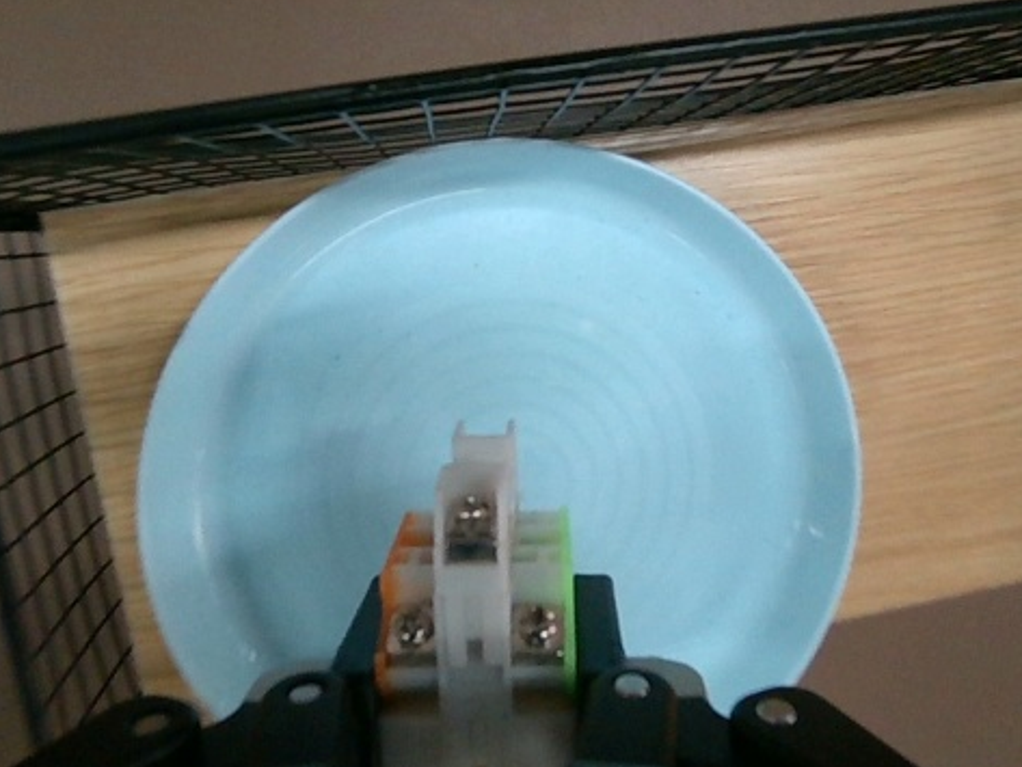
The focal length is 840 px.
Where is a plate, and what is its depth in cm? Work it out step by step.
Location: (554, 288)
Opposite edges: (148, 430), (855, 421)
Size in pixels = sqrt((855 - 148)**2 + (430 - 421)**2) = 707 px
Actual size ~ 18.0 cm
Distance = focal length * actual size / size in pixels = 840 * 18.0 / 707 = 21.4 cm
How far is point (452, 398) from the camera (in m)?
0.224
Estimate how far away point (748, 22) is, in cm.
38.8
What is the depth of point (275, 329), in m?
0.212
